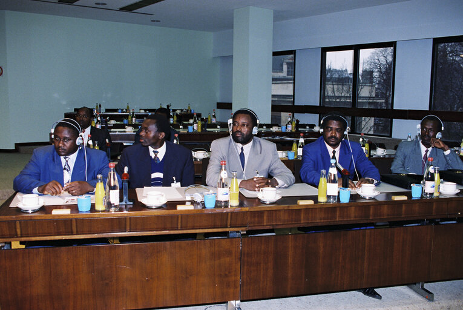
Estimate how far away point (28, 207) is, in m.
2.352
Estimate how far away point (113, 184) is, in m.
2.492
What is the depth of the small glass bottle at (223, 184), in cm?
262.7
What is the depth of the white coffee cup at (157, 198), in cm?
250.8
